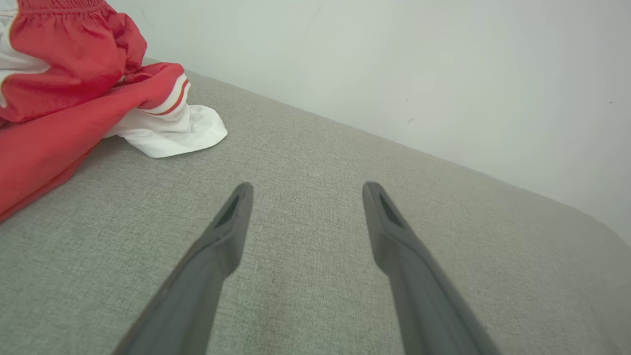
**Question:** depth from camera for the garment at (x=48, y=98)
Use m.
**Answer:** roughly 0.190 meters

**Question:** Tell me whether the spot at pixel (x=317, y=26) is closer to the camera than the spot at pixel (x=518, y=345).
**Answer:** no

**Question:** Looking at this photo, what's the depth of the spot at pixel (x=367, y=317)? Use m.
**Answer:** roughly 0.196 meters

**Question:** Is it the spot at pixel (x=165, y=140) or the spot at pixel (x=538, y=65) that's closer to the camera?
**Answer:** the spot at pixel (x=165, y=140)

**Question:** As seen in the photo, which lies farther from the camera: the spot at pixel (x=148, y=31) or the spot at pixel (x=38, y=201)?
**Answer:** the spot at pixel (x=148, y=31)

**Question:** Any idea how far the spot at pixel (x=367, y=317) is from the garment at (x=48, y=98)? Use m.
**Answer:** roughly 0.283 meters

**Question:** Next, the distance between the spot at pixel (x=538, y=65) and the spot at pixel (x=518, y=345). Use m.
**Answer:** roughly 0.553 meters

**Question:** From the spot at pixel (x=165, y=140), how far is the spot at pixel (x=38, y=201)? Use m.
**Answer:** roughly 0.099 meters

